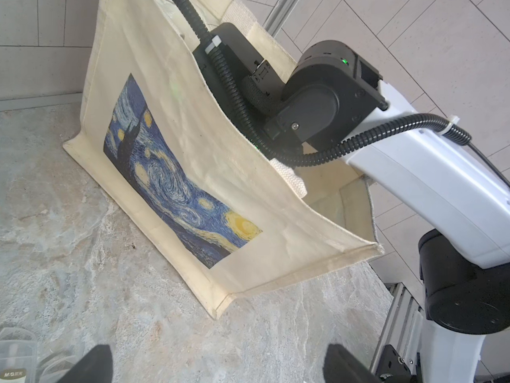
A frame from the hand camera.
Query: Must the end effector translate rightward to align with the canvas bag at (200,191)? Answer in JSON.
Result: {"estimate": false}
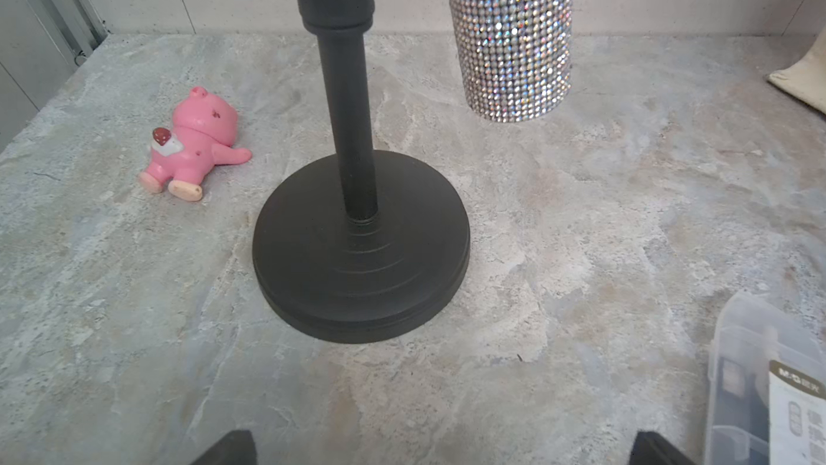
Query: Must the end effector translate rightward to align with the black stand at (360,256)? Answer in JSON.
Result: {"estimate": false}
